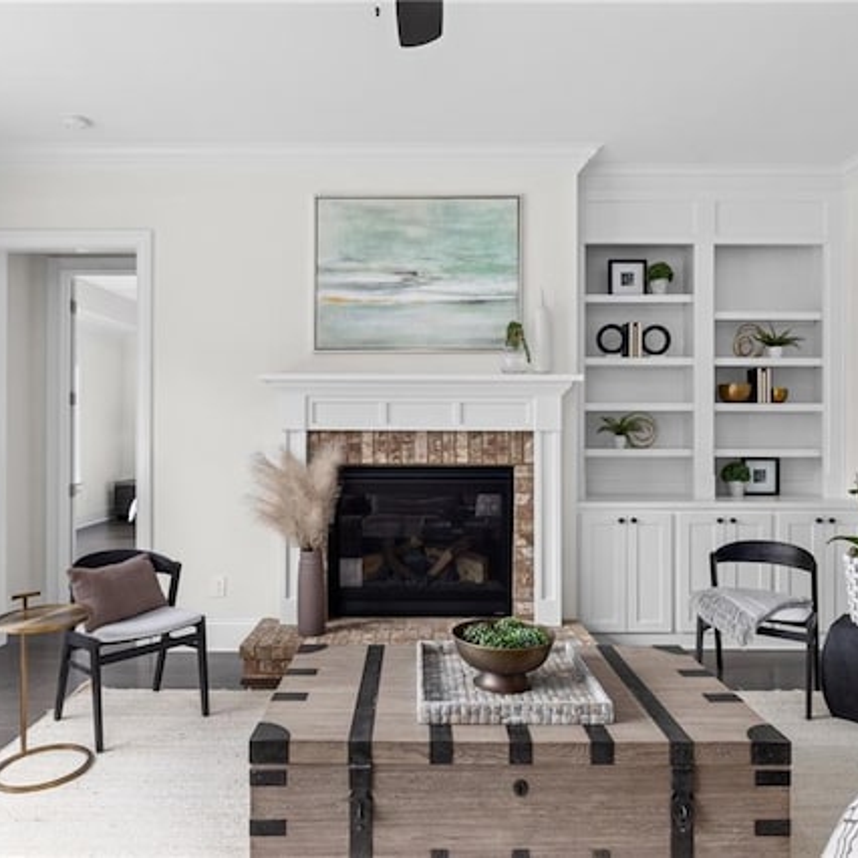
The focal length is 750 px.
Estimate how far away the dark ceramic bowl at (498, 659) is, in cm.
212.5
